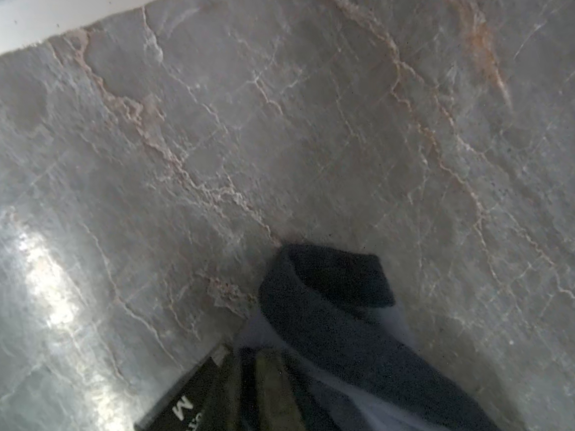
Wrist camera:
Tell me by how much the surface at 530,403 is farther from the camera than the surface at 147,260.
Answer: 5 centimetres
